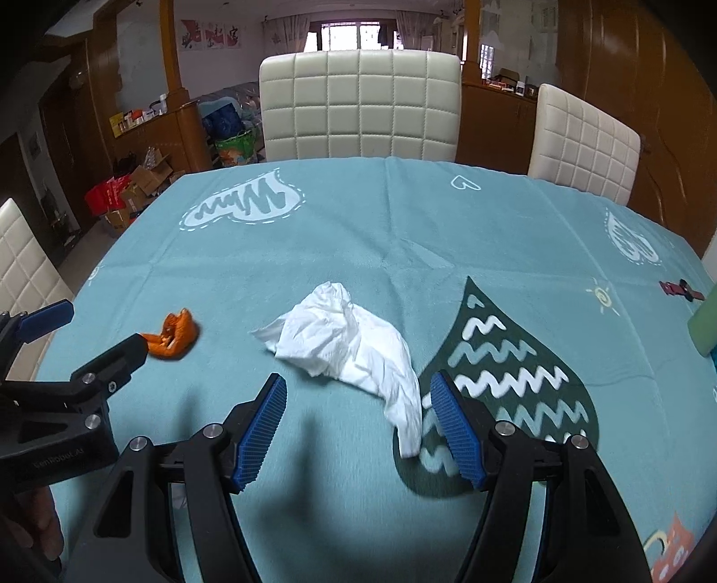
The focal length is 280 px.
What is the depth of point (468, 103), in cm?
126.1
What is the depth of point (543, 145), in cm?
43.6
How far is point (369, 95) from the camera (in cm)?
41.0
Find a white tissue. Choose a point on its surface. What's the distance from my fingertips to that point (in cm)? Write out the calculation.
Where the fingertips would meet: pixel (360, 381), depth ≈ 12.9 cm
White tissue: pixel (330, 337), depth ≈ 14.6 cm
Ahead = object depth - fingertip depth = 14.6 - 12.9 = 1.7 cm
Right of the fingertips ≈ -1.6 cm
Down from the fingertips ≈ -2.0 cm
Straight-line distance = √(ahead² + right² + down²) = √(1.7² + (-1.6)² + (-2.0)²) = 3.1 cm
